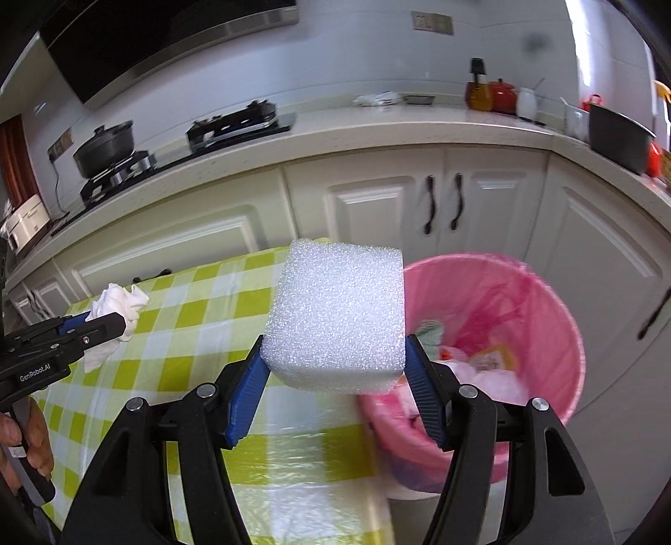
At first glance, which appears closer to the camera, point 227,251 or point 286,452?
point 286,452

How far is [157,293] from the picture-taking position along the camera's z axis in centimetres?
42.8

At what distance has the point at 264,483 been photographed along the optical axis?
18.3cm

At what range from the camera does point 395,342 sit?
0.103 meters

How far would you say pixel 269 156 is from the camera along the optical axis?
357mm

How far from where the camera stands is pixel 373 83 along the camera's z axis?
2.447 feet

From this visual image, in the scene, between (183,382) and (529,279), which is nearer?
(529,279)

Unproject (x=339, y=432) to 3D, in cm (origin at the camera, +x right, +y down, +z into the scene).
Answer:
(0.2, 15.1, 22.2)

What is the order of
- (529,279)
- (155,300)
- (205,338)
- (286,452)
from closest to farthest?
(286,452) < (529,279) < (205,338) < (155,300)

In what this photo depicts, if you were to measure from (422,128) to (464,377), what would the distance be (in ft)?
1.226

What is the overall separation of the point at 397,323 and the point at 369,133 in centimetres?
34.3

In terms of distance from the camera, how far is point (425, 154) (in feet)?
1.340

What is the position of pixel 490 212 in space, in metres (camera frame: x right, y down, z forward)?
(0.347, -0.148, 0.502)

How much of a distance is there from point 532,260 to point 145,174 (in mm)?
965

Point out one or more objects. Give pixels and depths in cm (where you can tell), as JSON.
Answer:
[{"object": "small orange-printed packet", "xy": [493, 356], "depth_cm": 29.9}, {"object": "amber bottle", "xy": [478, 94], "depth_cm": 55.6}, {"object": "pink bin", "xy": [558, 336]}, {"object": "foam block", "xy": [340, 323], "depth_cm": 11.0}]

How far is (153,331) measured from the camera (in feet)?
1.149

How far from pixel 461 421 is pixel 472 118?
21.59 inches

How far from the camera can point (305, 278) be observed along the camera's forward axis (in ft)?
0.410
